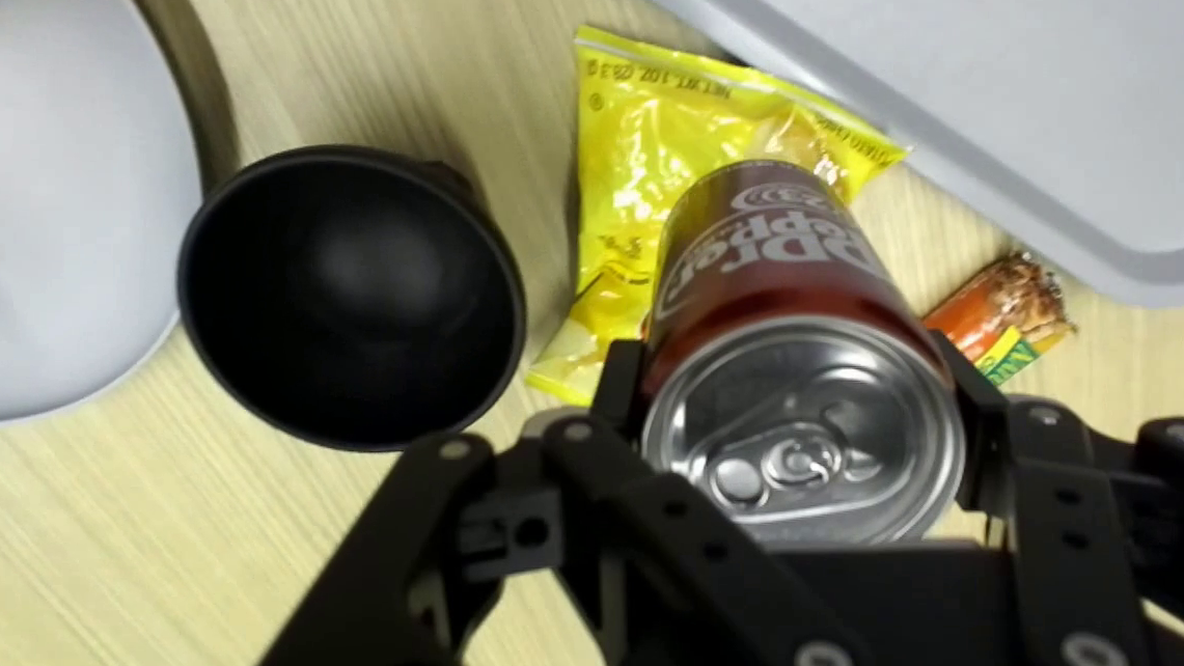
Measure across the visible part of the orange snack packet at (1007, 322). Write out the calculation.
Physical span: about 4.5 cm
Endpoints: (970, 275), (1035, 358)
Span in pixels = sqrt((1035 - 970)^2 + (358 - 275)^2) = 105 px
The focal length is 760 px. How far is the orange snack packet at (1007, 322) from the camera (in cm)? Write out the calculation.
Distance = focal length * physical span / span in pixels = 760 * 4.5 / 105 = 32.6 cm
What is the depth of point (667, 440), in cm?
14.0
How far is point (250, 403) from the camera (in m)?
0.29
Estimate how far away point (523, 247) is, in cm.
32.9
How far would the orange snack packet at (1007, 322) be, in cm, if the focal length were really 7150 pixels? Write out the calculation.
Distance = focal length * physical span / span in pixels = 7150 * 4.5 / 105 = 306.4 cm
